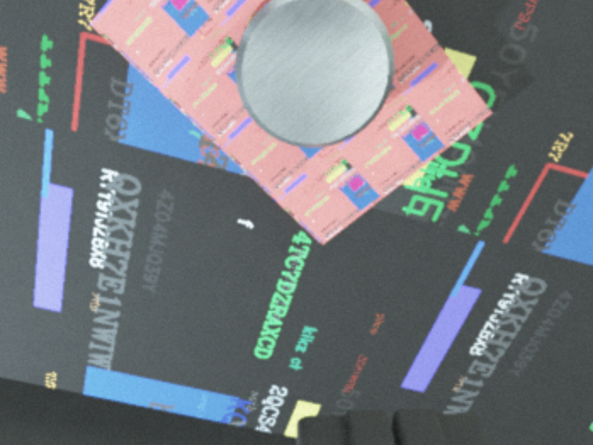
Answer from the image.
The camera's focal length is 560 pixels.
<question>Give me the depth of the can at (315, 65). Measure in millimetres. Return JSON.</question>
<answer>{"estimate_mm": 298}</answer>
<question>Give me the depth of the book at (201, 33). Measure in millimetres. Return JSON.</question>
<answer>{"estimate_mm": 323}</answer>
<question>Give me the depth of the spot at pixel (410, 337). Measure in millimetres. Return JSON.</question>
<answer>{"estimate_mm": 458}</answer>
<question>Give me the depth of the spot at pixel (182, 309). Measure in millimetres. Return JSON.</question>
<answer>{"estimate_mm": 442}</answer>
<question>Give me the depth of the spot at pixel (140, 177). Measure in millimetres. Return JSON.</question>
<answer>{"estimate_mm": 387}</answer>
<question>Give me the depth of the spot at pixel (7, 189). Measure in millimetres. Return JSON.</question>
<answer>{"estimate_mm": 389}</answer>
